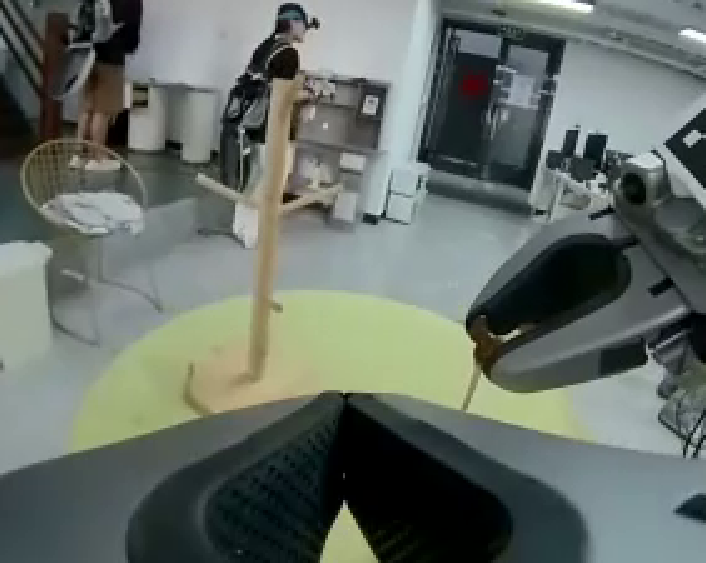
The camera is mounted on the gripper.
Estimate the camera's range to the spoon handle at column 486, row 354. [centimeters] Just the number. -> 19.7
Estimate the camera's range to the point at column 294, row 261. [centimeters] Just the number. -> 267.0
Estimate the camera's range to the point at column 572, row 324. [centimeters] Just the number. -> 16.8
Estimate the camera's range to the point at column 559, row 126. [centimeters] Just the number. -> 456.0
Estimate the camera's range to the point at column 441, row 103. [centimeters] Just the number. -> 489.2
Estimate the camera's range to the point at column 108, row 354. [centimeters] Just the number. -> 143.3
